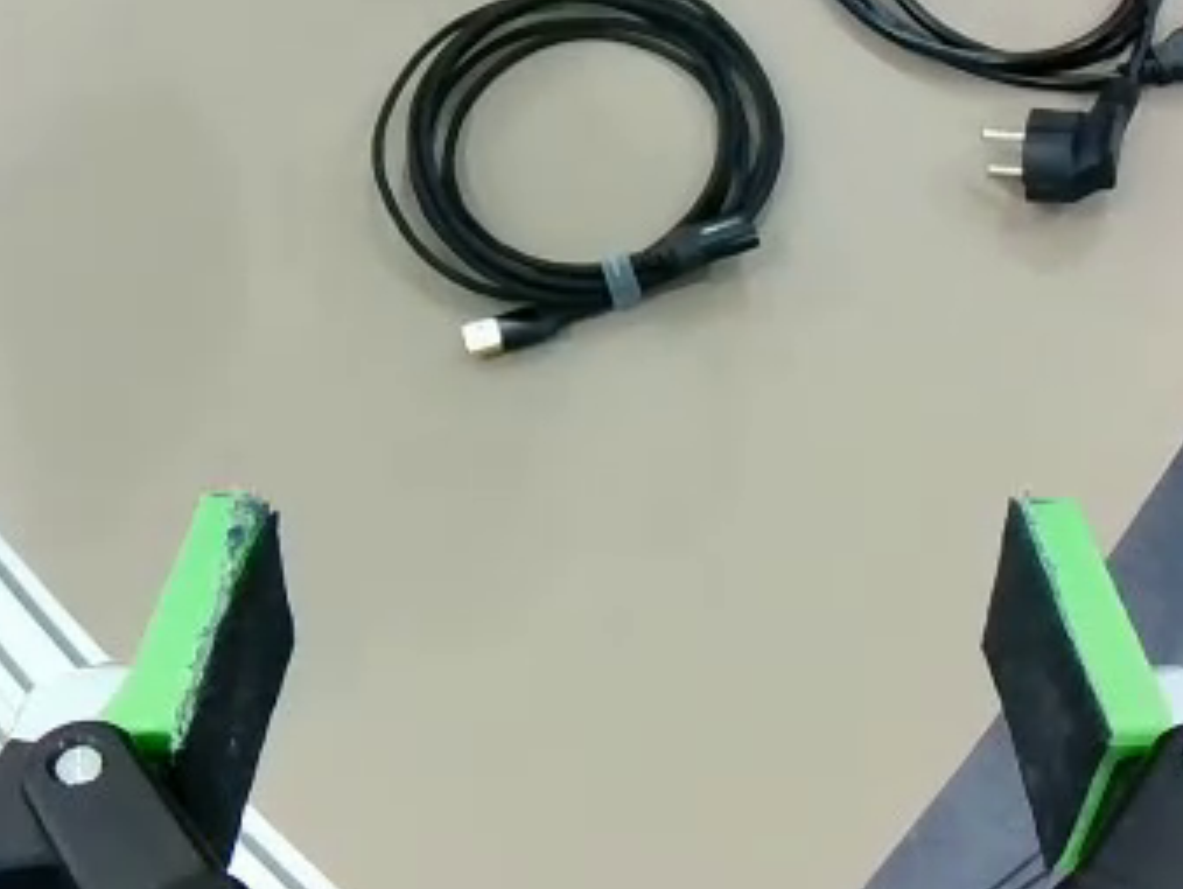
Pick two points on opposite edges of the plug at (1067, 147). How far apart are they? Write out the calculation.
Physical size ≈ 3.5 cm
Edges: (1055, 111), (1084, 197)
Size in the image = sqrt((1084 - 1055)^2 + (197 - 111)^2) = 91 px
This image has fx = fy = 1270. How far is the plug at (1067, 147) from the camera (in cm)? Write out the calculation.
Depth = focal length * physical size / size in the image = 1270 * 3.5 / 91 = 48.8 cm
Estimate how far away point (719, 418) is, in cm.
46.1
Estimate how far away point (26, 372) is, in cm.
48.8
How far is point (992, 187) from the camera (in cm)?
48.9
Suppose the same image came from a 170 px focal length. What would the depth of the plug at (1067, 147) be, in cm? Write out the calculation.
Depth = focal length * physical size / size in the image = 170 * 3.5 / 91 = 6.5 cm
